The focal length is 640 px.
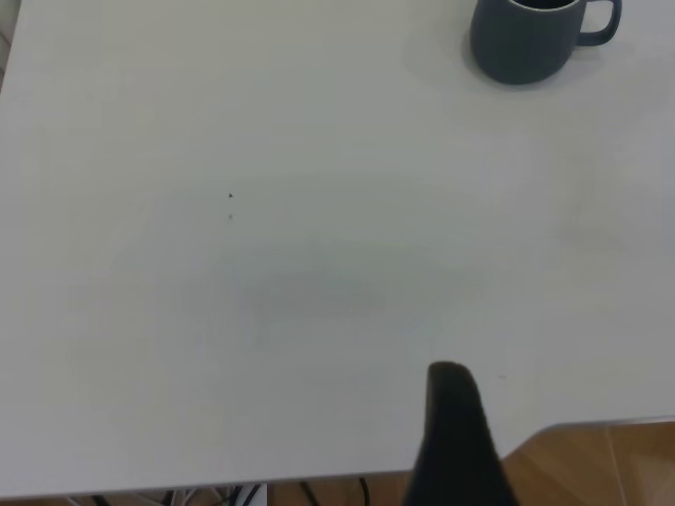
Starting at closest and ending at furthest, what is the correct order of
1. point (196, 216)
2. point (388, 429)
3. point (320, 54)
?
point (388, 429)
point (196, 216)
point (320, 54)

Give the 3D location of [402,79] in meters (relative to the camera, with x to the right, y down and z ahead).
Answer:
(0.054, -0.171, 0.609)

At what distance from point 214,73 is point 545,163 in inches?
12.52

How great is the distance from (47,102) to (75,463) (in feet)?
1.109

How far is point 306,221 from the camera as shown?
54.4 centimetres

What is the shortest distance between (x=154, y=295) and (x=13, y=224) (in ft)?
0.476

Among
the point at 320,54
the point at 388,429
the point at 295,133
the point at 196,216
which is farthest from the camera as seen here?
the point at 320,54

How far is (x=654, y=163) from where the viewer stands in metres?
0.558

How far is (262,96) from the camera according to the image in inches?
23.85

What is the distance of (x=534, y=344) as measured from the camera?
1.606ft

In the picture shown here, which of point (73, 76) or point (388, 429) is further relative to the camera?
point (73, 76)

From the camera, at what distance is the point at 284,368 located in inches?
19.19

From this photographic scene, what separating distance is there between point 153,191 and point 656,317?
0.421m

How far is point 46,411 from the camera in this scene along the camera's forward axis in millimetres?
479

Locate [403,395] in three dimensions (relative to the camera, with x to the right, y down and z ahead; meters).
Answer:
(0.010, 0.023, 0.110)

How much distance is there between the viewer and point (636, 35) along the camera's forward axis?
62.4 centimetres

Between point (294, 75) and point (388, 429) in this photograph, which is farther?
point (294, 75)

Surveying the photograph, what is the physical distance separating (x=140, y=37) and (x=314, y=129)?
208mm

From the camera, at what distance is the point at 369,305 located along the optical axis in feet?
1.667

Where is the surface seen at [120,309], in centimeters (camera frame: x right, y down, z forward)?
(-17.7, 3.9, 51.4)

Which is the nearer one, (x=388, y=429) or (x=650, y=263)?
(x=388, y=429)

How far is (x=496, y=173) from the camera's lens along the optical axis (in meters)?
0.559

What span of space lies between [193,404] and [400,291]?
17.9 centimetres
